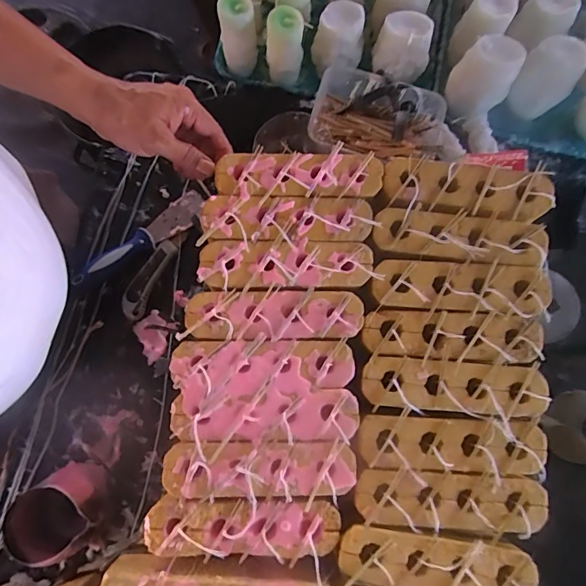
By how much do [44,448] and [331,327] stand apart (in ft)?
1.391

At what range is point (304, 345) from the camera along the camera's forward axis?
41.6 cm

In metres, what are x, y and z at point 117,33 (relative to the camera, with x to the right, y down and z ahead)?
(-0.500, -0.740, 1.296)

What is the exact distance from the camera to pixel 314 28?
678mm

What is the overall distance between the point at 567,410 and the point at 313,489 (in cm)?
121.2

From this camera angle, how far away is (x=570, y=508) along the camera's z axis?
133.6cm

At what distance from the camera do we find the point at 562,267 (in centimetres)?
149.1

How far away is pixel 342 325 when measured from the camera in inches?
16.50

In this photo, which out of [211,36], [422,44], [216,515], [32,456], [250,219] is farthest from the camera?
[211,36]

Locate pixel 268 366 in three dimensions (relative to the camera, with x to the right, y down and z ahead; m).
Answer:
(-0.022, 0.066, 0.410)

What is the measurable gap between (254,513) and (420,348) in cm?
20.5

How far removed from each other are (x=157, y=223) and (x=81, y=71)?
0.258 m

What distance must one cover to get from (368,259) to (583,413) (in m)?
1.190

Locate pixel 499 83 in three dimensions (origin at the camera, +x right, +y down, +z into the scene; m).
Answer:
(0.299, -0.304, 0.660)

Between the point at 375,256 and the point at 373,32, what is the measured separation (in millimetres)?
528

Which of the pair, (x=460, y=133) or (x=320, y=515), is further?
(x=460, y=133)

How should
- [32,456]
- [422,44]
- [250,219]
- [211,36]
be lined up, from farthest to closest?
[211,36] > [422,44] > [32,456] > [250,219]

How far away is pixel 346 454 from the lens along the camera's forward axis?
1.294ft

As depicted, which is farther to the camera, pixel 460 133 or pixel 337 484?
pixel 460 133

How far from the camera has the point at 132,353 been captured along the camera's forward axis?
0.621 metres

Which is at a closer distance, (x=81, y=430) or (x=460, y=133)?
(x=81, y=430)

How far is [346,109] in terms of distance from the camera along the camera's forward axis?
63.9cm

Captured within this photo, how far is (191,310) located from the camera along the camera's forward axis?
1.371 ft
